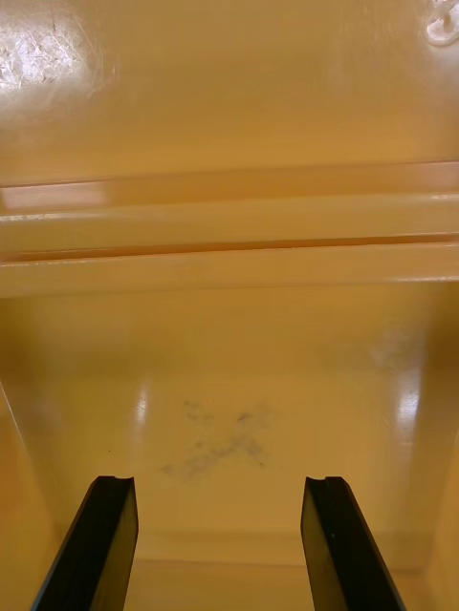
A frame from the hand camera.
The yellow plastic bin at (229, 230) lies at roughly 134 mm from the camera.
